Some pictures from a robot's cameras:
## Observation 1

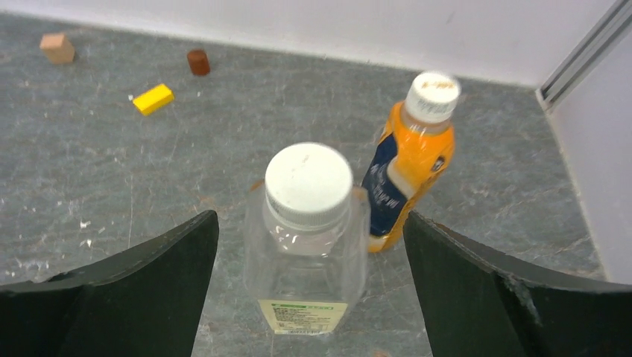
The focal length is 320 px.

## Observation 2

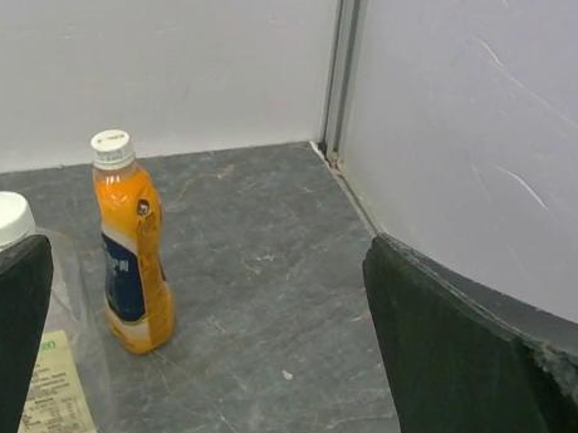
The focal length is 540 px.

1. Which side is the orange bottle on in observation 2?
left
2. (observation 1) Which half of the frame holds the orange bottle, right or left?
right
